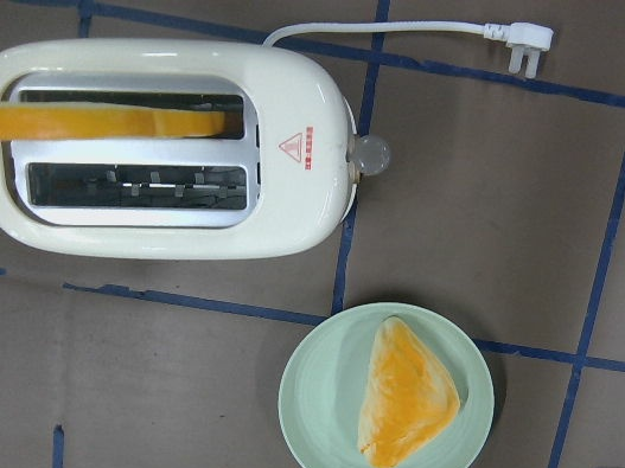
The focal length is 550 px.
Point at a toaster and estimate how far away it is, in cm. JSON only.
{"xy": [259, 190], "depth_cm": 32.9}
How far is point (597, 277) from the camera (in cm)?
50.7
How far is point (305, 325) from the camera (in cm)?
50.9
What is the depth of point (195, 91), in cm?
31.8
